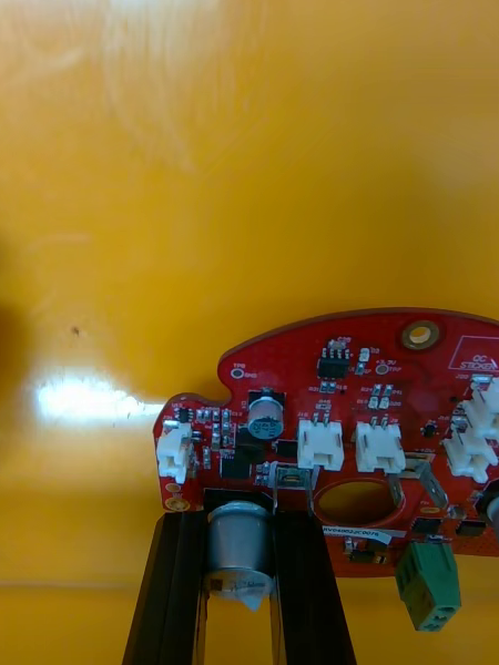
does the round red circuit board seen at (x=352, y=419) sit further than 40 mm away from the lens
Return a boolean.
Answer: true
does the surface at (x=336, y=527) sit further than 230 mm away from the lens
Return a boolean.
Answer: false
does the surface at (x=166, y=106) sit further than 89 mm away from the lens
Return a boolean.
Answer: false
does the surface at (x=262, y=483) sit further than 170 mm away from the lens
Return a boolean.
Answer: false
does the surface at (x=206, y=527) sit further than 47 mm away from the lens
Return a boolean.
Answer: true
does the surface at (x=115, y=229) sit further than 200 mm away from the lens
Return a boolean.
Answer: false
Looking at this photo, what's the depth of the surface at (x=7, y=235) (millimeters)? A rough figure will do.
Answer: 79 mm
